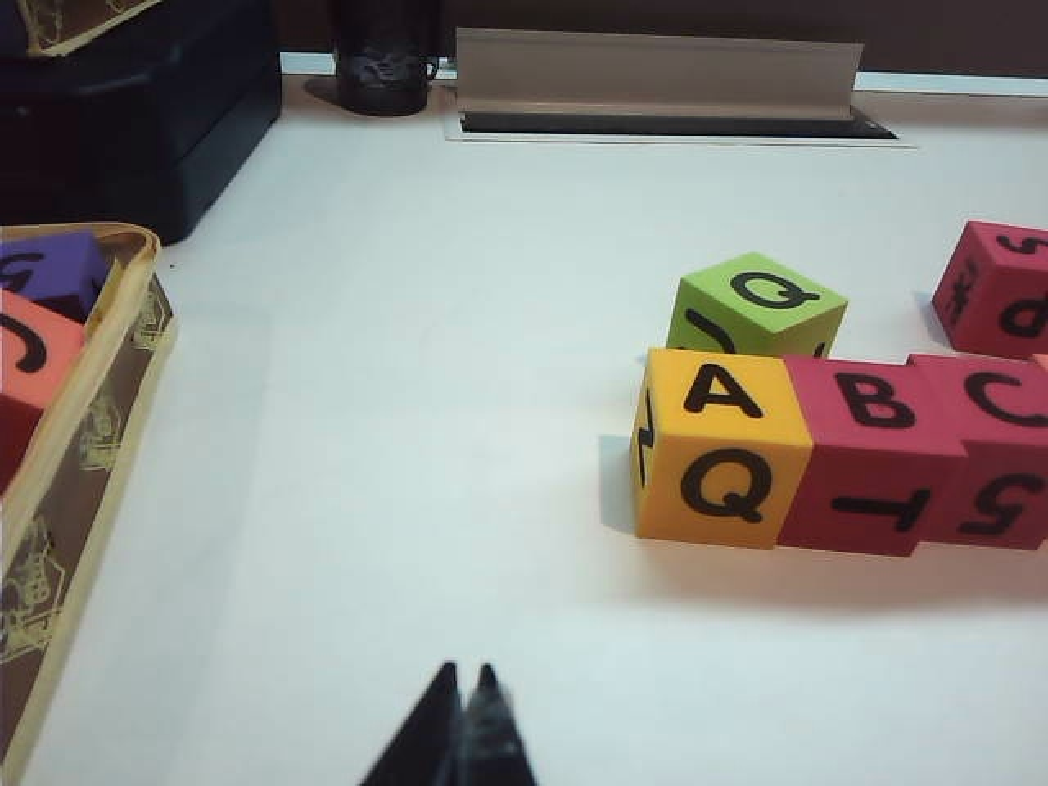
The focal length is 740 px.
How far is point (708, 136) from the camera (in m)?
0.61
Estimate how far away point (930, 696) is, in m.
0.23
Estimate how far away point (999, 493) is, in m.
0.26
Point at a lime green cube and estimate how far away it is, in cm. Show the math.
Pixel: (755, 305)
Edge pixels: (676, 297), (844, 312)
Span in pixels = sqrt((844 - 676)**2 + (312 - 297)**2) = 169 px
Actual span ~ 7.0 cm
Distance = focal length * actual span / span in pixels = 740 * 7.0 / 169 = 30.7 cm
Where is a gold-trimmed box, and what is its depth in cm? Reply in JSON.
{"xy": [81, 426], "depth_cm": 24.1}
